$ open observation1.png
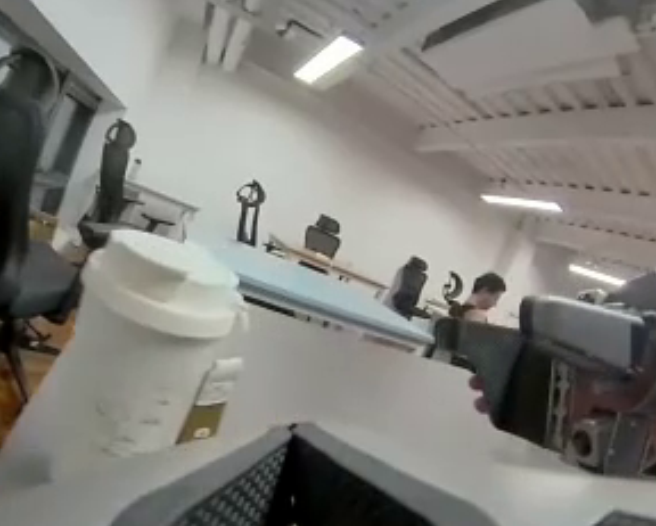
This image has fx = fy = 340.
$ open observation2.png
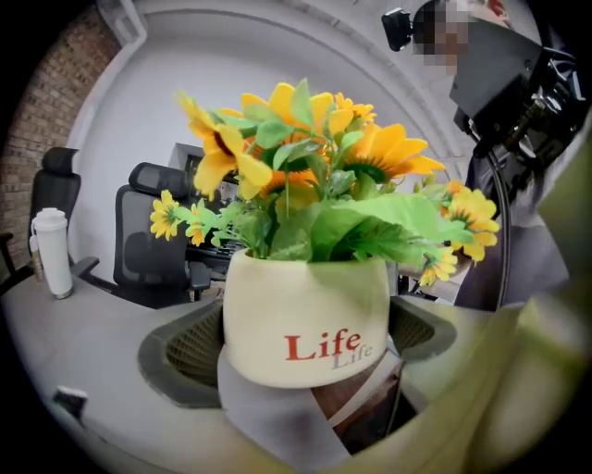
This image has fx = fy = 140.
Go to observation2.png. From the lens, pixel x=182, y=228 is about 0.64 m away.
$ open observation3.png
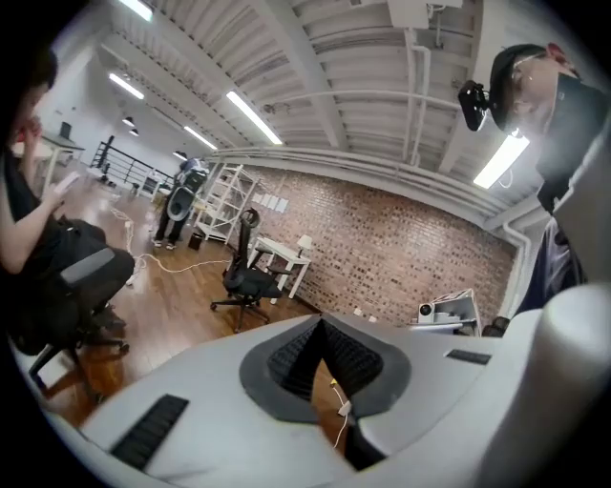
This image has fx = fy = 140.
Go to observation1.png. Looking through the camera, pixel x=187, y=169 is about 3.75 m away.
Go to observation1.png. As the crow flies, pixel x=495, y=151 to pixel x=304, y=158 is 2.55 m.
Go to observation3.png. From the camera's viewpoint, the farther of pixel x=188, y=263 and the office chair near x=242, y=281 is pixel x=188, y=263.
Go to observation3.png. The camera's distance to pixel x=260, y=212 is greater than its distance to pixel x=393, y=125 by 1.58 m.
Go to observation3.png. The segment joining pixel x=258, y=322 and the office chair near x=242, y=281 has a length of 0.60 m.
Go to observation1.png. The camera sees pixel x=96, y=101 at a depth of 2.59 m.
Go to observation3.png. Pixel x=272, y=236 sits 2.80 m from the camera.
